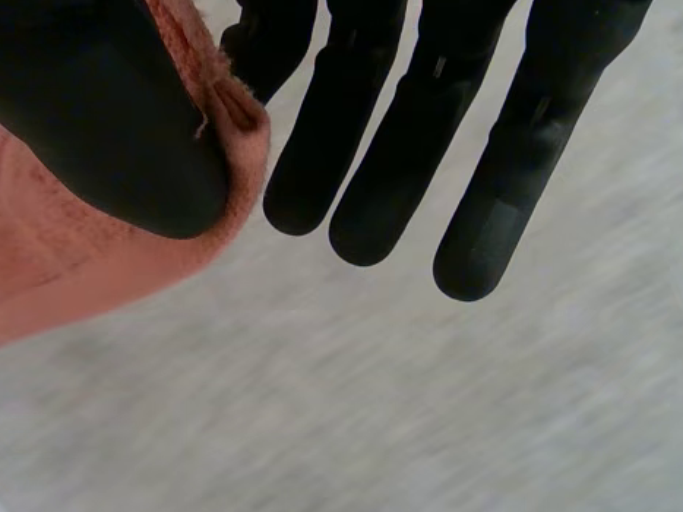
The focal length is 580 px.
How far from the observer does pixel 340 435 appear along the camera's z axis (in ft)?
1.88

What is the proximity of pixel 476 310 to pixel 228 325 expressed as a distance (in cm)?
24.8

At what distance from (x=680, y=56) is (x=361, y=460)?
0.52m

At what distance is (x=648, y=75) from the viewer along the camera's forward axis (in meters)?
0.62

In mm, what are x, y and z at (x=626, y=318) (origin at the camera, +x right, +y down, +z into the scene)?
(298, 66, 629)

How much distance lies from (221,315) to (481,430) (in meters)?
0.29

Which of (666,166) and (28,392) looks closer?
(28,392)

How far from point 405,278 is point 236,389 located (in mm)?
199

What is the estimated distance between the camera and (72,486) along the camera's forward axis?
1.711 ft

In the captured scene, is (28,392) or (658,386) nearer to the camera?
(28,392)

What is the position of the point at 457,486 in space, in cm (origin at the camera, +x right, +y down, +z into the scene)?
(12.0, 24.0, 60.1)

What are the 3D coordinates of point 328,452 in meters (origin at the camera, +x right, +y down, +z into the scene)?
(-0.013, 0.197, 0.571)

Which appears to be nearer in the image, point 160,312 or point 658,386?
point 160,312

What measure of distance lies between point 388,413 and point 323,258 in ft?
0.56

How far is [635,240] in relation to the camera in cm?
62.5

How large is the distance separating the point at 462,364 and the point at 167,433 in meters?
0.30

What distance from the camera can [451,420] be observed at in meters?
0.59

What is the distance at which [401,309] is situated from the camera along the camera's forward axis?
57.8 centimetres

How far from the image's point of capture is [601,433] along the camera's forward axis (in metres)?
0.63

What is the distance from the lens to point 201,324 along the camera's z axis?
0.54m

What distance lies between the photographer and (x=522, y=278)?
60.1cm
